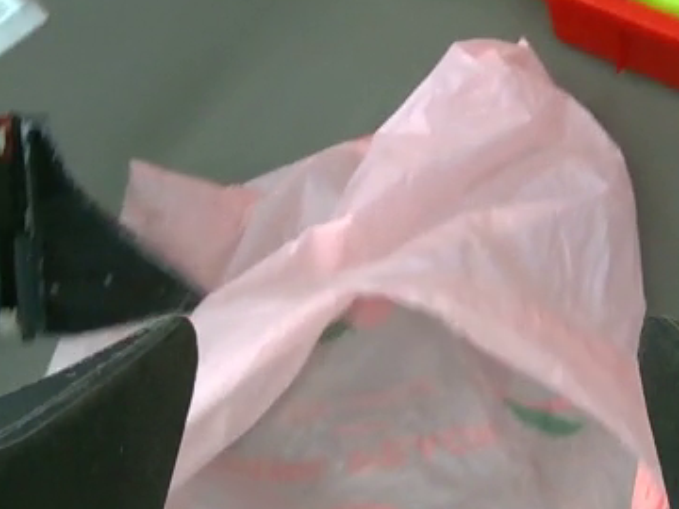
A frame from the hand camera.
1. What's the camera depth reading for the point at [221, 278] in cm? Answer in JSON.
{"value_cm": 48.6}
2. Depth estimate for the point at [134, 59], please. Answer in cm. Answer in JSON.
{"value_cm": 62.8}
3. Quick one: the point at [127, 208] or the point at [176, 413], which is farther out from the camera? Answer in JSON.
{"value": "point at [127, 208]"}
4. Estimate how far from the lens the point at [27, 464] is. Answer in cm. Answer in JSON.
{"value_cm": 9.2}
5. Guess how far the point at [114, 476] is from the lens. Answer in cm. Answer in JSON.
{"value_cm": 11.5}
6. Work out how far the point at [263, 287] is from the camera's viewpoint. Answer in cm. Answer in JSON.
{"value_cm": 32.1}
